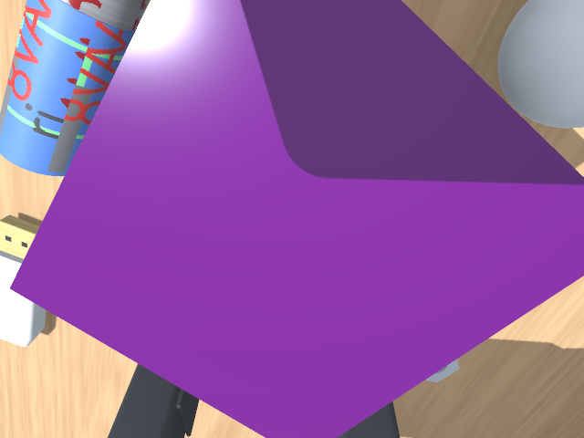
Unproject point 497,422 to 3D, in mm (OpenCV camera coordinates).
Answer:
(79, 78, 142)

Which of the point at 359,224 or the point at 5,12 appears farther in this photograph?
the point at 5,12

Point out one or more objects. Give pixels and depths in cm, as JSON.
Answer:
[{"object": "plug", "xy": [13, 307], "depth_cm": 12.9}, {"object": "block", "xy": [302, 210], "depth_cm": 4.6}, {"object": "battery", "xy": [61, 77], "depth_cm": 8.0}]

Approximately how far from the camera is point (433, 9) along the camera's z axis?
8.4 centimetres

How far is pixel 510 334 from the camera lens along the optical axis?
123mm

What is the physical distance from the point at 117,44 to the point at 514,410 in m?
0.174

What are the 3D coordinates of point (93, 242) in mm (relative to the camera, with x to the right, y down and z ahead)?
(-28, 3, 51)

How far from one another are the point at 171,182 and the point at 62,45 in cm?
5.5

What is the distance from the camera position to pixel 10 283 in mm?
124

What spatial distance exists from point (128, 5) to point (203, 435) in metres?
0.168

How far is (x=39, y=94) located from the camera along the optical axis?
0.082 metres

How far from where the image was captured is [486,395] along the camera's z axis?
5.37 inches

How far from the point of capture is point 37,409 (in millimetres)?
170

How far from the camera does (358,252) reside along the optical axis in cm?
4.8

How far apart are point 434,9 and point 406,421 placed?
14.4cm

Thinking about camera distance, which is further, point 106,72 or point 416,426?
point 416,426

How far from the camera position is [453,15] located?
84 millimetres

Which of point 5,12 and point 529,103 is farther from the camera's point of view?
point 5,12
